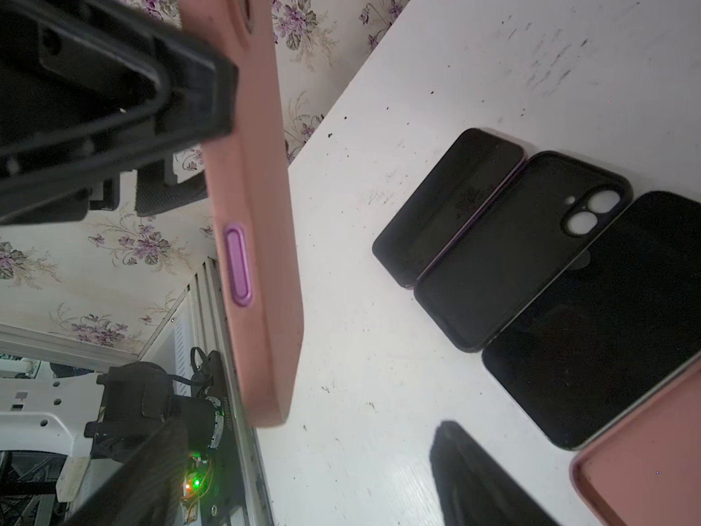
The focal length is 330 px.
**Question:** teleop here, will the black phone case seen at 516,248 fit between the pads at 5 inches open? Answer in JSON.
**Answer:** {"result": true}

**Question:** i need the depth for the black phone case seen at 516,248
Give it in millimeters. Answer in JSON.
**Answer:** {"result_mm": 247}

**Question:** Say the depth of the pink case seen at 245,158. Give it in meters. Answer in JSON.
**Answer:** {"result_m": 0.086}

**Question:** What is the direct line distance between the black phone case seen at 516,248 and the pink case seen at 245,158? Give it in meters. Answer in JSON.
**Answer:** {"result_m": 0.237}

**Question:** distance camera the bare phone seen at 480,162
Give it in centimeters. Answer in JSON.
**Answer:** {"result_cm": 29.4}

